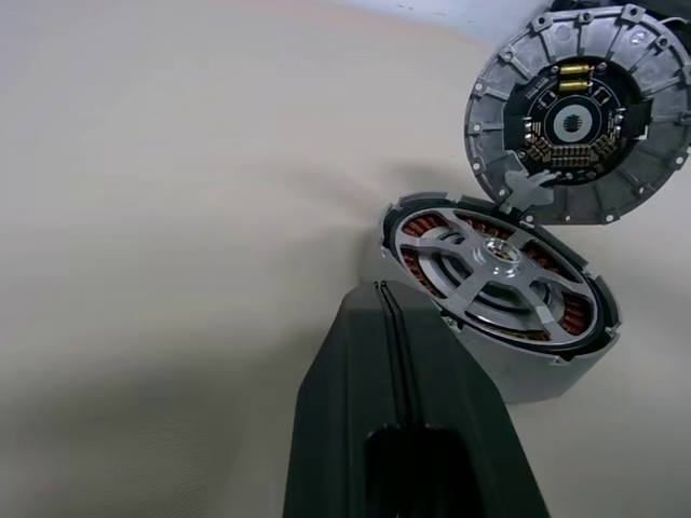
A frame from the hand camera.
1. Where in the image can you see any housing?
<541, 371>
2. What is the Euclidean distance between the spot at <641, 36> and the spot at <509, 80> in centimetres? Number only.
4.4
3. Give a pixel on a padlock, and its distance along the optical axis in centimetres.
Can't see any padlock
4. Check which of the spot at <328, 227> and the spot at <559, 336> is farther from the camera.
spot at <328, 227>
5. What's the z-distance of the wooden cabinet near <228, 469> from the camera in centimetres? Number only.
Wooden cabinet not visible
